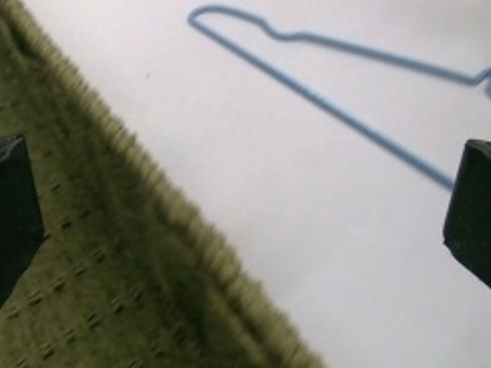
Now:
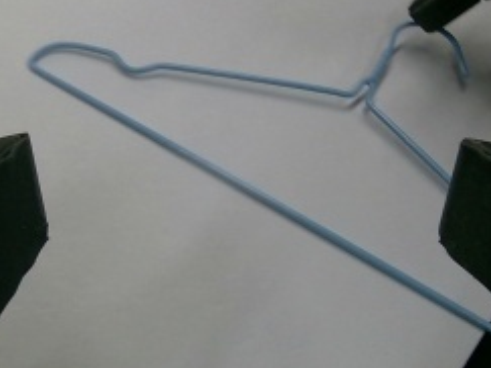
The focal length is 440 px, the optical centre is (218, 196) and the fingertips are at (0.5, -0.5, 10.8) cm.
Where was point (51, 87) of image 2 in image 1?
[208, 38]
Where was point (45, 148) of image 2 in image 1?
[207, 86]
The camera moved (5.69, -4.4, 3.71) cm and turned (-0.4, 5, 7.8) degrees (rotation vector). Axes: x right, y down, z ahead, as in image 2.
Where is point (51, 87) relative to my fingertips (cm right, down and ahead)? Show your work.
In image 1: (208, 38)
Lens distortion: small
With the camera's turn undone = (208, 38) rotated by (0.4, -5, -7.8) degrees = (148, 39)
Disparity in x = 148 - 51 = 97 px
Pixels from centre = 148 - 218 = -70 px
Depth = (focal length * move right - pixels from centre * move ahead) / disparity = (440 * 5.69 - (-70) * 3.71) / 97 = (2503.6 - (-259.7)) / 97 = 2763.3 / 97 = 28.5 cm
Right of the camera = (x - centre x) * depth / focal length = (51 - 218) * 28.5 / 440 = -10.8 cm
Down from the camera = (y - centre y) * depth / focal length = (87 - 196) * 28.5 / 440 = -7.1 cm
From the fingertips = (right, down, depth) - fingertips = (-10.8, -7.1, 28.5) - (0.5, -0.5, 10.8) = (-11.3, -6.6, 17.7) cm
Is that point where the fingertips would close? no
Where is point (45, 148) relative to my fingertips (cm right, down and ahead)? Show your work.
In image 1: (207, 86)
Lens distortion: small
With the camera's turn undone = (207, 86) rotated by (0.4, -5, -7.8) degrees = (153, 87)
Disparity in x = 153 - 45 = 108 px
Pixels from centre = 153 - 218 = -65 px
Depth = (focal length * move right - pixels from centre * move ahead) / disparity = (440 * 5.69 - (-65) * 3.71) / 108 = (2503.6 - (-241.15)) / 108 = 2744.75 / 108 = 25.4 cm
Right of the camera = (x - centre x) * depth / focal length = (45 - 218) * 25.4 / 440 = -10.0 cm
Down from the camera = (y - centre y) * depth / focal length = (148 - 196) * 25.4 / 440 = -2.8 cm
From the fingertips = (right, down, depth) - fingertips = (-10.0, -2.8, 25.4) - (0.5, -0.5, 10.8) = (-10.5, -2.3, 14.6) cm
Is that point where the fingertips would close? no
